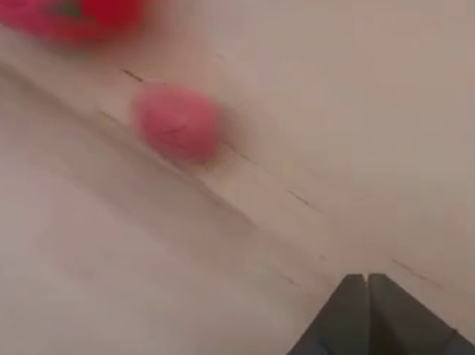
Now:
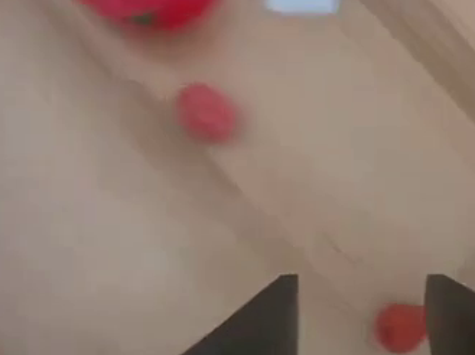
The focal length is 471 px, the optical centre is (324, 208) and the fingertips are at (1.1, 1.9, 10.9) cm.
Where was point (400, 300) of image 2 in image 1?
out of view
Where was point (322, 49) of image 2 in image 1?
[328, 6]
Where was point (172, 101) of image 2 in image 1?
[129, 116]
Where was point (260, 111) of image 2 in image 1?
[260, 105]
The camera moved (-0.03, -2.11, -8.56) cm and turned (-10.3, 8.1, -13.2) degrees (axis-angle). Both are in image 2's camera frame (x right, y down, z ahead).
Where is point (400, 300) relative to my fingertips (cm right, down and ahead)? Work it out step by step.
Same point in image 1: out of view, so can't triangulate
Depth by eye ≈ 23.7 cm
Right of the camera = (x - centre x) * depth / focal length = (400 - 324) * 23.7 / 471 = 3.8 cm
Down from the camera = (y - centre y) * depth / focal length = (300 - 208) * 23.7 / 471 = 4.6 cm
Offset = (right, down, depth) - fingertips = (3.8, 4.6, 23.7) - (1.1, 1.9, 10.9) = (2.7, 2.7, 12.8) cm
Is that point where the fingertips would close? no
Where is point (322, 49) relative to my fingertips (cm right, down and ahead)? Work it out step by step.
Same point in image 1: (328, 6)
Lens distortion: small
Without the rotation = (328, 6) rotated by (10.3, -8.1, 13.2) degrees = (320, -105)
Shift in y = -105 - 49 = -154 px
Pixels from centre = -105 - 208 = -313 px
Depth = (focal length * move down - pixels from centre * move ahead) / shift = (471 * (-2.11) - (-313) * (-8.56)) / (-154) = (-993.81 - 2679.28) / (-154) = -3673.09 / (-154) = 23.9 cm
Right of the camera = (x - centre x) * depth / focal length = (322 - 324) * 23.9 / 471 = -0.1 cm
Down from the camera = (y - centre y) * depth / focal length = (49 - 208) * 23.9 / 471 = -8.1 cm
Offset = (right, down, depth) - fingertips = (-0.1, -8.1, 23.9) - (1.1, 1.9, 10.9) = (-1.2, -10.0, 13.0) cm
Is that point where the fingertips would close? no
